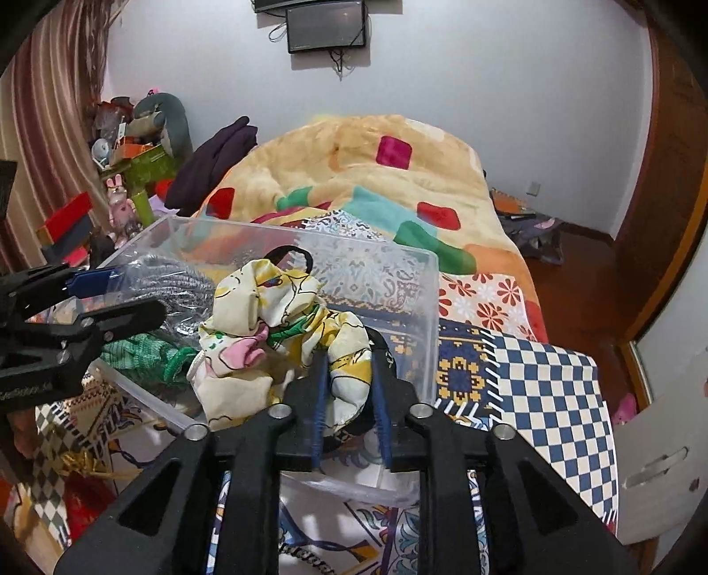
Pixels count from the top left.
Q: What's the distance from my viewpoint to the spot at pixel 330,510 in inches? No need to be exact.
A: ~5 inches
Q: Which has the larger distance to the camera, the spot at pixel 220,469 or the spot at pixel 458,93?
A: the spot at pixel 458,93
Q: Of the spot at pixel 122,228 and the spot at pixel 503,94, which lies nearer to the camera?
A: the spot at pixel 122,228
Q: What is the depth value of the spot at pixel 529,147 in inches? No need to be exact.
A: ~46 inches
